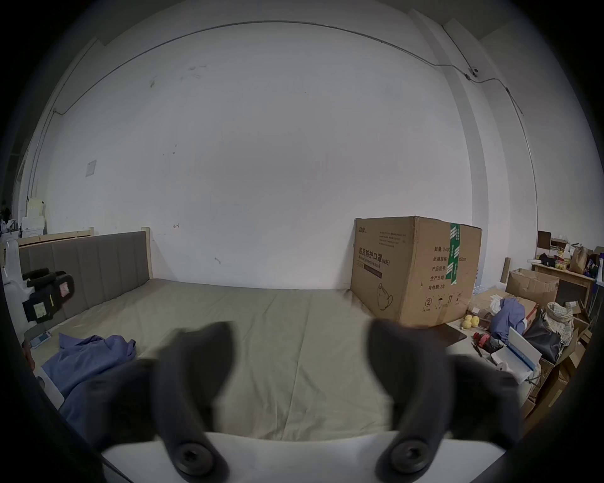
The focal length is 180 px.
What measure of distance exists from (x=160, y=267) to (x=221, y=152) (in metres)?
0.96

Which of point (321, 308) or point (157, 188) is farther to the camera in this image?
point (157, 188)

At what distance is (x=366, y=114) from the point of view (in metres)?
1.10

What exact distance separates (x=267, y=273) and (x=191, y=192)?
0.77 meters

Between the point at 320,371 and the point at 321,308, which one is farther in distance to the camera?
the point at 321,308

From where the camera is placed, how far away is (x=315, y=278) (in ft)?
3.94

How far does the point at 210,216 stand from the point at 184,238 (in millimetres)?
259

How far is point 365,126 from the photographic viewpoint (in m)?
1.11

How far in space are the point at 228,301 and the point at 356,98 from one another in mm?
1693

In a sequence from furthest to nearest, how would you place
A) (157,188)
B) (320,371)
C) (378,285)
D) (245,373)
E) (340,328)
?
(157,188), (378,285), (340,328), (320,371), (245,373)

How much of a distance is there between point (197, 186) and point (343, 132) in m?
1.09

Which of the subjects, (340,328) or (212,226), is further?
(212,226)

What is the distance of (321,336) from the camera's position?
2.093ft

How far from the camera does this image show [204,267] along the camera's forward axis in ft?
3.64

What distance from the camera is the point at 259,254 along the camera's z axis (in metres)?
1.14

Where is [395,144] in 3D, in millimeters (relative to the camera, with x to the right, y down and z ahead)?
(738, -768, 1150)

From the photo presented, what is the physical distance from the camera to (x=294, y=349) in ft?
1.79

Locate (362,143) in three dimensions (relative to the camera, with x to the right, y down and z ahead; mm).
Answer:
(436, -713, 1129)

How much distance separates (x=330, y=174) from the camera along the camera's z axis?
3.728ft

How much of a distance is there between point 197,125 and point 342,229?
1.32 meters

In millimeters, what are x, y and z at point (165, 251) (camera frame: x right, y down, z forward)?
(-1000, 69, 1063)

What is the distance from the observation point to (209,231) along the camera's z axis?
1.09 meters

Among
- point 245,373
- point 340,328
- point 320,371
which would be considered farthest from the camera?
point 340,328
